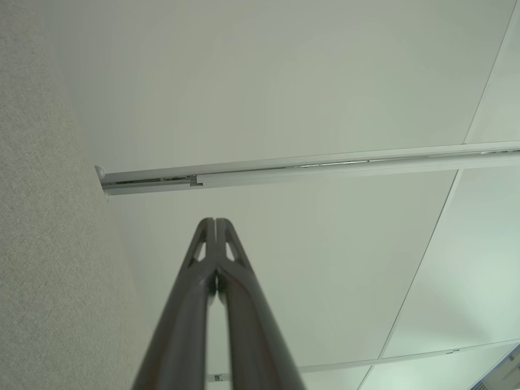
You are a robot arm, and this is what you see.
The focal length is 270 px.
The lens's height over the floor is 15.0 cm.
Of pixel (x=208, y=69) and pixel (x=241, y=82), pixel (x=241, y=82) is higher.
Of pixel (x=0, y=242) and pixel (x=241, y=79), pixel (x=241, y=79) is higher.
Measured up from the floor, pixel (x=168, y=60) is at 11.1 cm.
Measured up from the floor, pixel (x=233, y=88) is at 25.3 cm.
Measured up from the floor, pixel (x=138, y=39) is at 5.4 cm.
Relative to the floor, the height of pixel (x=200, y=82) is 17.7 cm.
